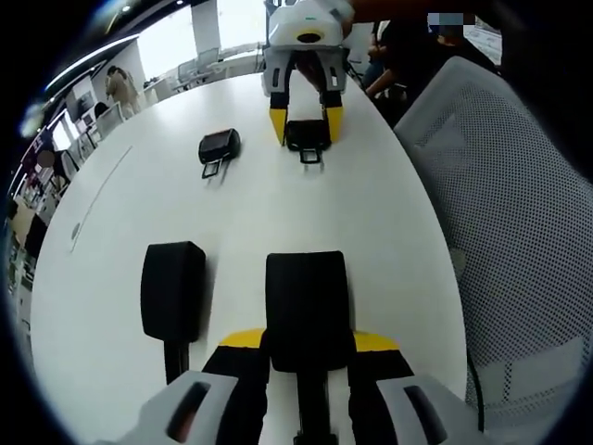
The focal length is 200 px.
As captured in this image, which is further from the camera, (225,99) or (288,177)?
(225,99)

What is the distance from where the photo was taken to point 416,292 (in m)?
0.140

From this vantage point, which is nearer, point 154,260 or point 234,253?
point 154,260

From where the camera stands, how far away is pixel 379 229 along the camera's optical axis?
16.9 cm

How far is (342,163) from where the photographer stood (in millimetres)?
213

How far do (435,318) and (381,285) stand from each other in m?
0.058

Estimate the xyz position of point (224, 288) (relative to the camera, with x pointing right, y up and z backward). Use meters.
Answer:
(-0.064, -0.040, -0.141)

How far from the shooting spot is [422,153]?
9.38 inches

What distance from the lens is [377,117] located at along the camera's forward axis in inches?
11.45

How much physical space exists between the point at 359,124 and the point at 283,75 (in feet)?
0.472

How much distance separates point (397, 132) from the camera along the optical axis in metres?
0.271

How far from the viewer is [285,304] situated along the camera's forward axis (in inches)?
4.19

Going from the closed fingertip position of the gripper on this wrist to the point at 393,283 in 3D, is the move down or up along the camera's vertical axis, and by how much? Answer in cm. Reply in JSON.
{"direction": "up", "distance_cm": 2.2}

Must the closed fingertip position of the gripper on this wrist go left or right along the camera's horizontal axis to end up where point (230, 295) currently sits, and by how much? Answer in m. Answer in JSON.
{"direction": "left", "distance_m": 0.062}

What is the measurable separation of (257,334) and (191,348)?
7.1 cm

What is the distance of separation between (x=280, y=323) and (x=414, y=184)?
20.4 cm

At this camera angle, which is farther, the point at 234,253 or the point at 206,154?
the point at 206,154

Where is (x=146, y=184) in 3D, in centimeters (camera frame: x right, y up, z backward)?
(-23.1, 7.7, -20.8)

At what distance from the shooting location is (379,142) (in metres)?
0.242

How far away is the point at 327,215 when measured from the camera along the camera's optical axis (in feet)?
0.577

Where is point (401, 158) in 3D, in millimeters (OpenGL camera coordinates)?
(127, 104, -225)

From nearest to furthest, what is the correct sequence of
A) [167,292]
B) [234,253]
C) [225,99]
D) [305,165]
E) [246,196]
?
1. [167,292]
2. [234,253]
3. [246,196]
4. [305,165]
5. [225,99]

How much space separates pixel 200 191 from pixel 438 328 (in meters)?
0.270

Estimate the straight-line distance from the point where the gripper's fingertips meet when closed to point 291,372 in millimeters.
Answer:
31

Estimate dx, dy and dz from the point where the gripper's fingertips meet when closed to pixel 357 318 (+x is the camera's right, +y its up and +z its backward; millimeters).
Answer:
(34, -1, -16)

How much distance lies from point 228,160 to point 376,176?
0.179 m

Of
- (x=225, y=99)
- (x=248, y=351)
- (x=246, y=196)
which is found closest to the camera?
(x=248, y=351)
